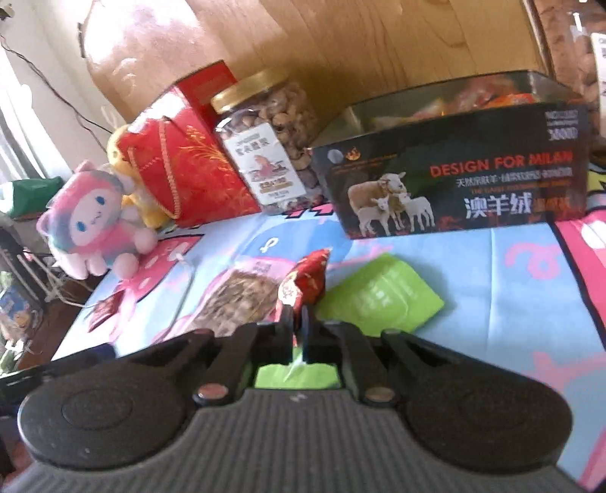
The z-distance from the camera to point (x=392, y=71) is 0.27 m.
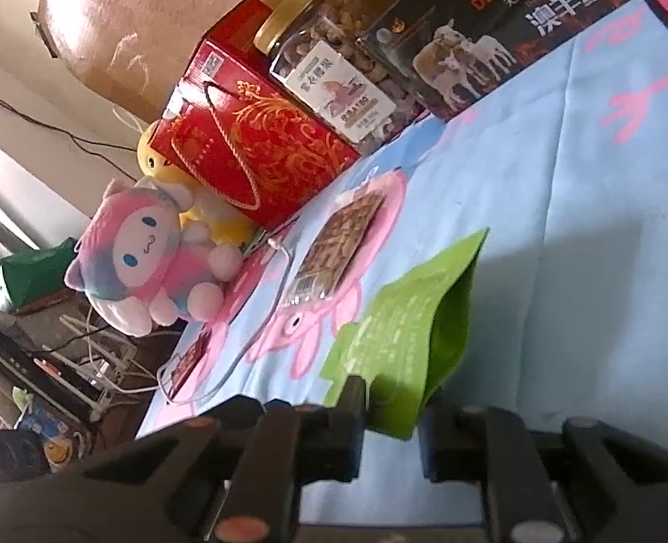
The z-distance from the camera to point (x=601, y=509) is 0.06 m.
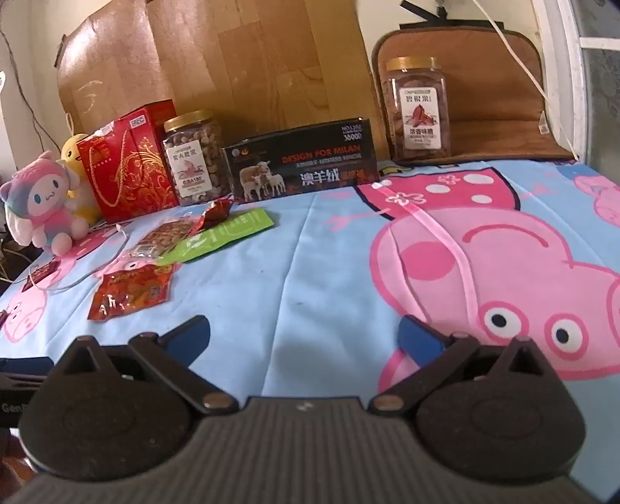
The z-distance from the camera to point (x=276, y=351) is 0.15 m.
